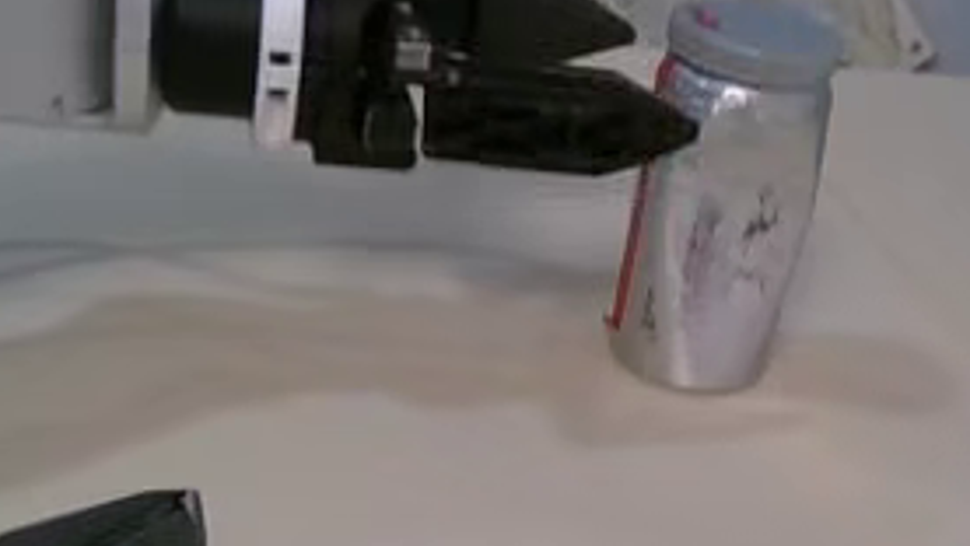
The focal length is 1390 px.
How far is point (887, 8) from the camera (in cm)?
120.4
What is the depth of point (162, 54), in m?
0.349
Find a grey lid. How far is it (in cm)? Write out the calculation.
Location: (744, 43)
Edge pixels: (668, 31), (842, 54)
Apparent size = √((842 − 668)² + (54 − 31)²) = 176 px
Real size ≈ 4.8 cm
Depth = focal length × real size / apparent size = 1390 × 4.8 / 176 = 37.9 cm
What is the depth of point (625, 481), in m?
0.377
